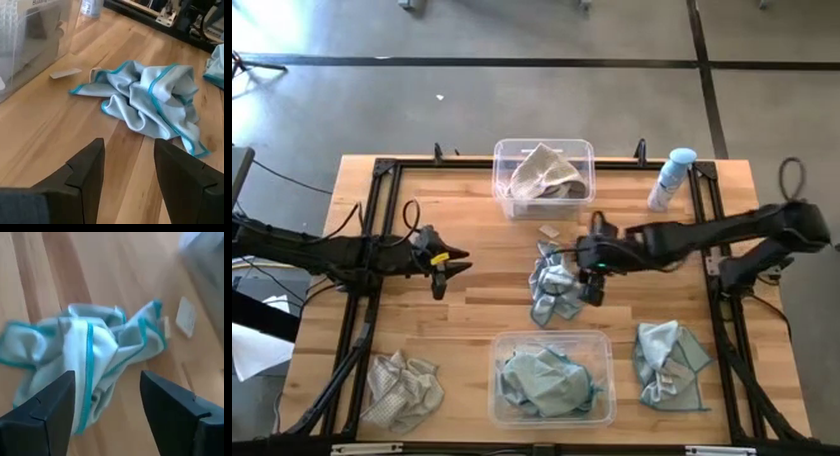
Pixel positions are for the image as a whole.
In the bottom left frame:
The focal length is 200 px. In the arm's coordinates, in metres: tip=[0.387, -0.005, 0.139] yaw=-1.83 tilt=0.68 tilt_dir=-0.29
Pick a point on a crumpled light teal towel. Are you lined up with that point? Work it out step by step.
Crumpled light teal towel: pixel (75, 350)
Going straight down, the gripper lands at: (98, 394)
Gap right in the image: about -0.024 m
Gap up in the image: about 0.035 m
Image right, in the arm's axes = (cos(yaw), sin(yaw)) = (cos(-1.83), sin(-1.83)) = (-0.256, -0.967)
Image up, in the arm's axes = (-sin(yaw), cos(yaw)) = (0.967, -0.256)
Move = gap right * image right + gap up * image up = -0.024 * (-0.256, -0.967) + 0.035 * (0.967, -0.256) = (0.040, 0.014) m
Goal = tip + move = (0.387, -0.005) + (0.040, 0.014) = (0.427, 0.009) m
Length of the move = sqrt(0.040^2 + 0.014^2) = 0.042 m
Lined up (within 0.02 m)? 0.042 >= 0.02, so no
